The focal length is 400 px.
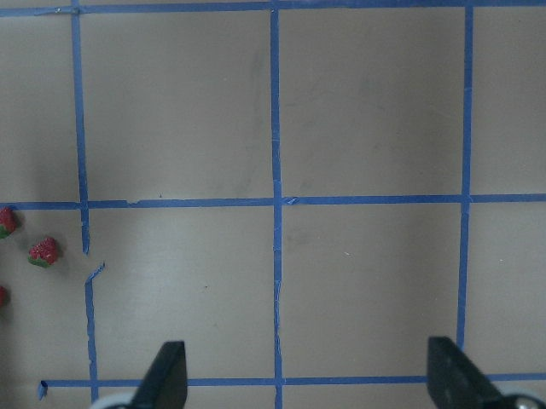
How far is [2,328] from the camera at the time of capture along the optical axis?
511 mm

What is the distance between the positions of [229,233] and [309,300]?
13.3 cm

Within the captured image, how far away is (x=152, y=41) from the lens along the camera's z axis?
1.566 feet

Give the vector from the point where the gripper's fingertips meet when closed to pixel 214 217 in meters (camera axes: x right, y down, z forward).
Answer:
(-0.087, -0.043, 0.337)

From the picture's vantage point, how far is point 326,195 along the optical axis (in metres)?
0.49

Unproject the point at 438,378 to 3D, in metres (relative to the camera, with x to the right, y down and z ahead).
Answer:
(0.056, 0.060, 0.136)

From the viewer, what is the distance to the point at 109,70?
0.48 meters

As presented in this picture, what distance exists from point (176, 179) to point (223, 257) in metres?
0.12

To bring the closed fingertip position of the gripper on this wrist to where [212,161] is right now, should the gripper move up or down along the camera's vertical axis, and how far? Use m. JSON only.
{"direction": "up", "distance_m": 0.113}

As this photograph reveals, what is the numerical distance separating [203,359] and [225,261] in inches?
5.24

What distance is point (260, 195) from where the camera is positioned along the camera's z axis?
0.49 meters

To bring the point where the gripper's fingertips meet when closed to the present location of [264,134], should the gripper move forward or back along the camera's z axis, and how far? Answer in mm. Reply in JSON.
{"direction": "forward", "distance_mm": 327}

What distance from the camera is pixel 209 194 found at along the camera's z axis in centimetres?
49.4

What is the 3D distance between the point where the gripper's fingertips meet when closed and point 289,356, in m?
0.38

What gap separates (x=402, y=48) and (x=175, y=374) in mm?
464

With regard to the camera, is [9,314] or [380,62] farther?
[9,314]

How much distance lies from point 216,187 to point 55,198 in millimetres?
202

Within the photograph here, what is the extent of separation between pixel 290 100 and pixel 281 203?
0.13 m

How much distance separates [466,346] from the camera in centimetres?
51.1

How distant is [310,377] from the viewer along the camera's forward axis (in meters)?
0.52

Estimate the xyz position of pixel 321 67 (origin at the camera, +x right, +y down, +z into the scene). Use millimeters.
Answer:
(57, -168, 480)

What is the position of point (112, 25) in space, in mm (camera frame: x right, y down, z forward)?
(-195, -217, 476)

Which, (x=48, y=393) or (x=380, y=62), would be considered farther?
(x=48, y=393)

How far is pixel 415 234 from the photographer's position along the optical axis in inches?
19.61

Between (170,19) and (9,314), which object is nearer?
(170,19)
